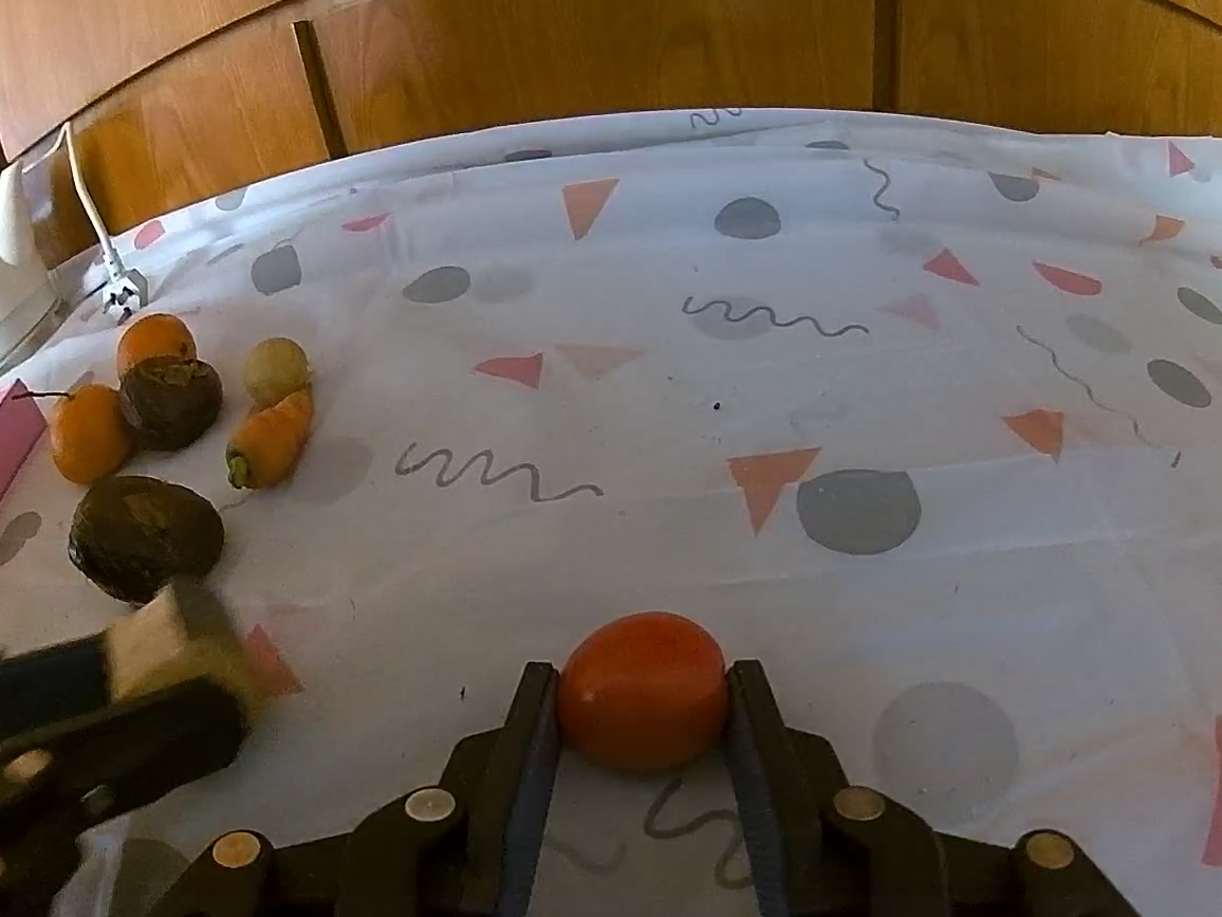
<question>Sorting the carrot and the red tomato seen at (644, 702) by pixel row counted from the top, smallest first, which ends up first in the list: the red tomato seen at (644, 702) or the carrot?</question>
<answer>the carrot</answer>
<question>If a box is put right beside the carrot on its left-hand side in the picture, is it horizontally closer to the red tomato seen at (644, 702) than the carrot is?</question>
<answer>no</answer>
<question>If y grows downward from the top of the photo, does the red tomato seen at (644, 702) have a bigger y than the carrot?</question>
<answer>yes</answer>
<question>To drag the carrot away from the red tomato seen at (644, 702), should I pull it rightward in the picture?</question>
<answer>no</answer>
<question>Relative to the carrot, does the red tomato seen at (644, 702) belong to the foreground or the background of the shot?</question>
<answer>the foreground</answer>
<question>Suppose a depth sensor read the red tomato seen at (644, 702) as exactly as far away as the carrot, and the reading for the carrot was accurate. Was the reading for the red tomato seen at (644, 702) too low or too high?</question>
<answer>too high</answer>
